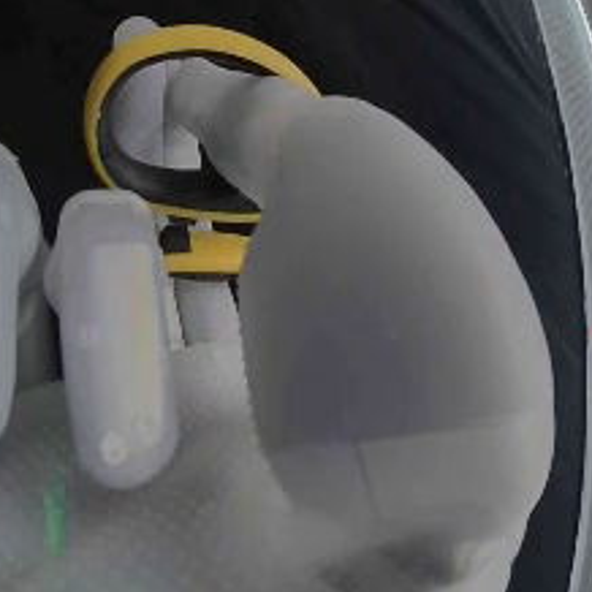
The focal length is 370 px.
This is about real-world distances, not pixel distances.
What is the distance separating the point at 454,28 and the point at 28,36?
3.905 feet

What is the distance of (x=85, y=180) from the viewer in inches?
18.75

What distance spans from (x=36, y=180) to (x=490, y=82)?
1.29m

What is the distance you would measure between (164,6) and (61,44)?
0.20 metres

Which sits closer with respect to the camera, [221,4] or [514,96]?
[221,4]

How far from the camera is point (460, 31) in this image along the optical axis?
102.0cm

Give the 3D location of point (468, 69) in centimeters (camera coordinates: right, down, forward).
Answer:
(56.9, -53.9, 100.9)

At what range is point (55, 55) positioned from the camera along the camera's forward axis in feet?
1.49

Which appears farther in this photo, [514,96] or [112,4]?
[514,96]

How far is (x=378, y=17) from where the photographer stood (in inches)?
32.71

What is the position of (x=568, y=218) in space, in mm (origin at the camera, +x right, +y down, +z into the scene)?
(1066, -166, 1225)

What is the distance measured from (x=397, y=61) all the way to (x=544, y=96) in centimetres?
91.1

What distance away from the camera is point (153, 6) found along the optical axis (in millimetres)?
538

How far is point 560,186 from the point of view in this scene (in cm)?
122.3

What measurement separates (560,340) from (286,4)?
1200 mm

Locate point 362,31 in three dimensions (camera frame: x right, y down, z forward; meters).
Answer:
(0.177, -0.508, 0.795)

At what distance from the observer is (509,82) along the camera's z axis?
3.714 ft

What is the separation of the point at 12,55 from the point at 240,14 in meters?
0.44

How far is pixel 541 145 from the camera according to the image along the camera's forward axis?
1190 millimetres

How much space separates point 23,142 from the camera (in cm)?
43.1
